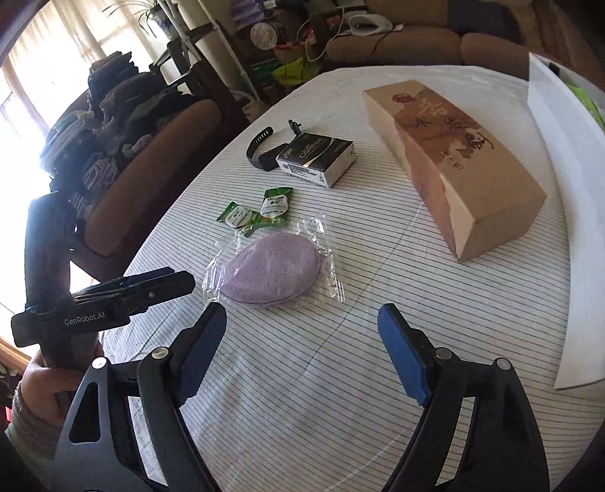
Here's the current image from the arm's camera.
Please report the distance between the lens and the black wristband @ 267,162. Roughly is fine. around 28 centimetres
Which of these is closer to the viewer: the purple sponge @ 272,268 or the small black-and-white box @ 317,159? the purple sponge
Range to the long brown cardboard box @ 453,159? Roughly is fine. around 13 centimetres
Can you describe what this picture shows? A gripper's open jaws face a table with a striped cloth, on which lie a purple item in clear wrapping, small green packets, a black band, a small dark box and a long brown box, with sofas in the background.
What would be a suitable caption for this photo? A gripper reaches over a striped tablecloth holding a few packaged items and boxes.
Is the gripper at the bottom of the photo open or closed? It is open.
